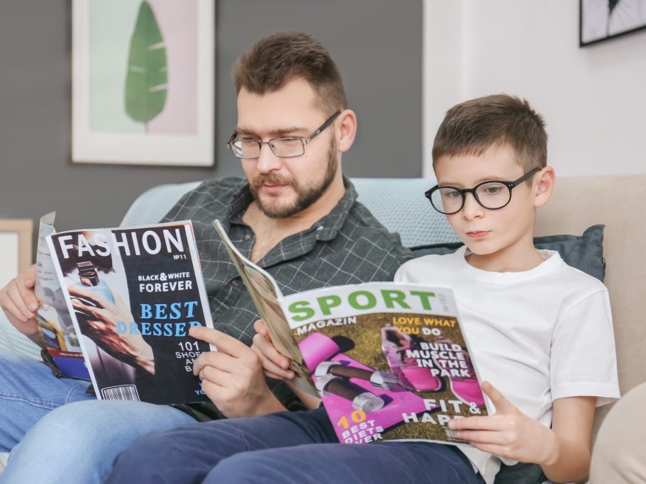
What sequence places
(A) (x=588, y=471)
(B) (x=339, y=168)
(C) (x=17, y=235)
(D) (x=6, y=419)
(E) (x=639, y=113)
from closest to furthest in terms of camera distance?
(A) (x=588, y=471) < (D) (x=6, y=419) < (B) (x=339, y=168) < (E) (x=639, y=113) < (C) (x=17, y=235)

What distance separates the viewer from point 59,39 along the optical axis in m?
2.92

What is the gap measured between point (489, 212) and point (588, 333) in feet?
0.83

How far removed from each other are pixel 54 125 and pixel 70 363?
67.4 inches

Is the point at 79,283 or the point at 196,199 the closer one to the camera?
the point at 79,283

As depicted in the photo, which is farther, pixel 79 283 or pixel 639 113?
pixel 639 113

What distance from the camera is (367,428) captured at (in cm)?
109

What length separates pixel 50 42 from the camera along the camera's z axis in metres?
2.91

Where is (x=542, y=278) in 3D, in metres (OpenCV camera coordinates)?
(0.37, 0.06, 1.27)

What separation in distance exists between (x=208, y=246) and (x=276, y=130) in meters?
0.31

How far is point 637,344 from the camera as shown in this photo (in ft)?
4.08

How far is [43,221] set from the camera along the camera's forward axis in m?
1.36

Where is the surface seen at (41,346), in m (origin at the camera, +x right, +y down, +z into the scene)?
(-0.58, 0.22, 1.57)

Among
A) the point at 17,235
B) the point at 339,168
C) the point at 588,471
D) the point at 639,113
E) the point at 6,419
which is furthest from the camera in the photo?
the point at 17,235

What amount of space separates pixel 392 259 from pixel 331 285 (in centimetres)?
14

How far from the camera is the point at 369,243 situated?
155cm

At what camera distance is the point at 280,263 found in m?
1.54

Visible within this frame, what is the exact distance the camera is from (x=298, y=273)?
4.98 feet

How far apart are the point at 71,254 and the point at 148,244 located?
0.14 metres

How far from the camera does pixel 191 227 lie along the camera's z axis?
1.21m

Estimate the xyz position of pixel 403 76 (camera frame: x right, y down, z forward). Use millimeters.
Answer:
(358, -741, 3346)

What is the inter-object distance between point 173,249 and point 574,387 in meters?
0.67
